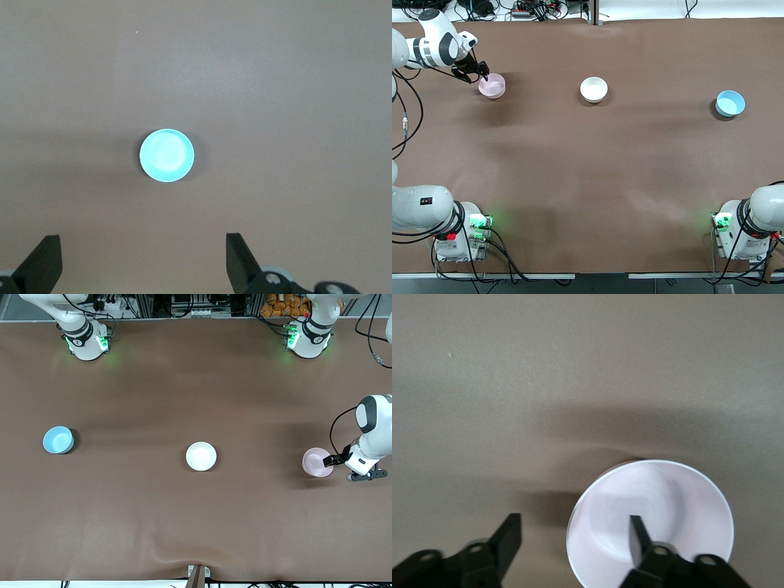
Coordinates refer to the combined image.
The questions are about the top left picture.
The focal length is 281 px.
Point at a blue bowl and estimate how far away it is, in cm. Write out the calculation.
Position in the image: (167, 155)
Edges: (147, 174), (186, 135)
Span in pixels = √((186 - 147)² + (174 - 135)²) = 55 px
True span ≈ 12.4 cm
Depth = focal length × true span / span in pixels = 281 × 12.4 / 55 = 63.4 cm
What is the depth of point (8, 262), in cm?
70.4
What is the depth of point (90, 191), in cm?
67.6
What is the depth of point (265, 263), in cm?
69.7
